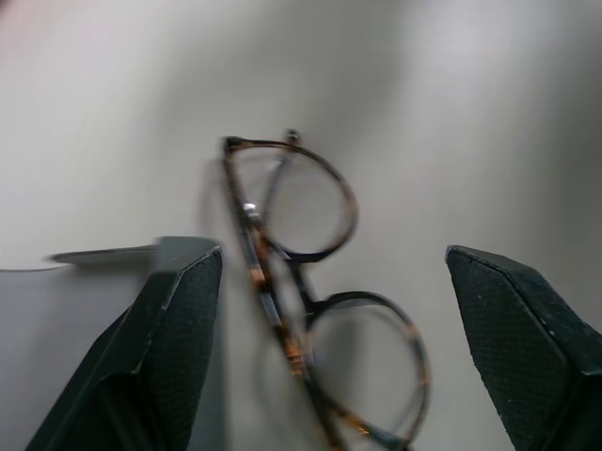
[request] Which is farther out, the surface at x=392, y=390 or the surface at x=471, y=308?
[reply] the surface at x=392, y=390
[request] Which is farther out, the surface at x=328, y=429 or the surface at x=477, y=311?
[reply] the surface at x=328, y=429
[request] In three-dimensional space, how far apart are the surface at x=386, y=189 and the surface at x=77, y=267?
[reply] 12 centimeters
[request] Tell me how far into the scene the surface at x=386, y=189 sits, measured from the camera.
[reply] 14 centimeters
